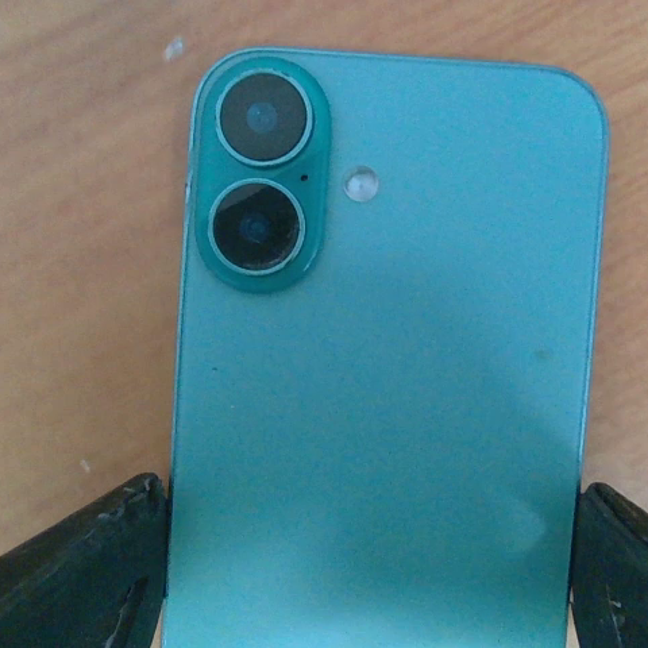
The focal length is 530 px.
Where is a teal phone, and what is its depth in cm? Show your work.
Location: (386, 338)
Endpoints: (177, 344), (588, 371)
Size in pixels = √((588 − 177)² + (371 − 344)²) = 412 px
Physical size ≈ 7.1 cm
Distance from the camera = focal length × physical size ÷ size in pixels = 530 × 7.1 ÷ 412 = 9.1 cm
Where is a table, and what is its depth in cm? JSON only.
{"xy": [56, 203], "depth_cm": 9.8}
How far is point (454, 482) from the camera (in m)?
0.090
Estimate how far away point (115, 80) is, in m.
0.097
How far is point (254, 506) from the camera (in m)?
0.091
